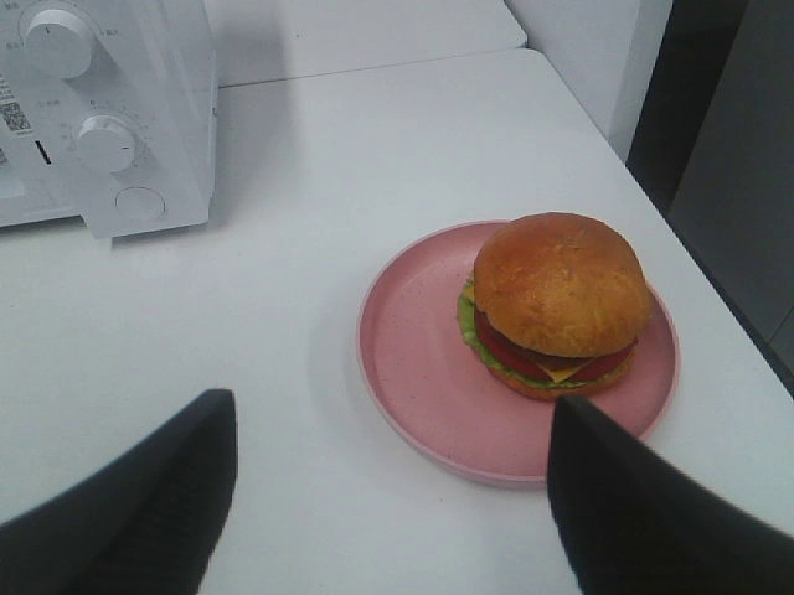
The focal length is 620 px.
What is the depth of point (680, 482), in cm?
8.9
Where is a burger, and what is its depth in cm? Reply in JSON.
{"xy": [555, 298], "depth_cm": 34.3}
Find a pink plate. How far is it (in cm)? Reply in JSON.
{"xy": [434, 391], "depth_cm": 40.3}
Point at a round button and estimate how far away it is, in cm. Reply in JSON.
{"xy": [58, 40], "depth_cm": 37.0}
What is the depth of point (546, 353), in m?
0.35
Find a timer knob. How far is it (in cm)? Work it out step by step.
Pixel: (106, 141)
Opposite edges: (106, 115), (106, 172)
Apparent size = 172 - 115 = 57 px
Physical size: about 3.9 cm
Depth = focal length * physical size / apparent size = 620 * 3.9 / 57 = 42.4 cm
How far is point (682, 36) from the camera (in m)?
1.16
